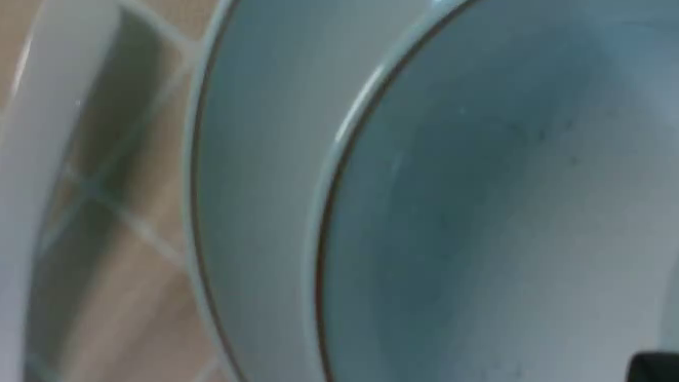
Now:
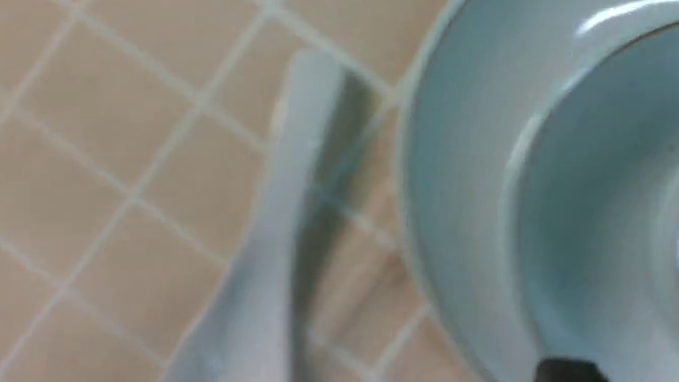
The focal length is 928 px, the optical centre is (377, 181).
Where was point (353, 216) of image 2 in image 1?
[130, 219]
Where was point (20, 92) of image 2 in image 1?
out of view
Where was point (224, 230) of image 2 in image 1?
out of view
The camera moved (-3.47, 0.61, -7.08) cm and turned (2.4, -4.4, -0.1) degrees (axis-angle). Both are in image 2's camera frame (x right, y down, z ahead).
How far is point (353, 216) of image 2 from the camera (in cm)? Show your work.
Same point in image 1: (130, 219)
Lens distortion: small
Corrected for the turn = (130, 219) rotated by (-2.4, 4.4, 0.1) degrees = (204, 257)
Shift in x = 204 - 353 = -149 px
Pixels from centre = 204 - 377 = -173 px
Depth = (focal length * move right - pixels from centre * move ahead) / shift = (928 * (-3.47) - (-173) * (-7.08)) / (-149) = (-3220.16 - 1224.84) / (-149) = -4445 / (-149) = 29.8 cm
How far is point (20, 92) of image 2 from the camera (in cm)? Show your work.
Same point in image 1: out of view, so can't triangulate
Depth: about 29.7 cm
